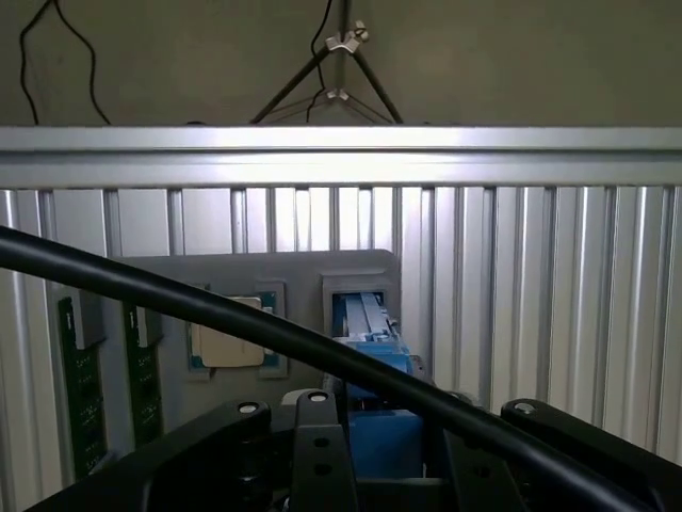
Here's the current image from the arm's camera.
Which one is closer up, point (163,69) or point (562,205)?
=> point (562,205)
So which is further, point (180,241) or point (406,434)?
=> point (180,241)
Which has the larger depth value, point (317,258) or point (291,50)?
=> point (291,50)
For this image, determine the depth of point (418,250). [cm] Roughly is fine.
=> approximately 27 centimetres
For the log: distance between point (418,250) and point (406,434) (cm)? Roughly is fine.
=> approximately 17 centimetres
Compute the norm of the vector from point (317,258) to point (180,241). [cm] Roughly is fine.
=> approximately 9 centimetres
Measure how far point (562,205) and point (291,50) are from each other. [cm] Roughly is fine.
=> approximately 100 centimetres
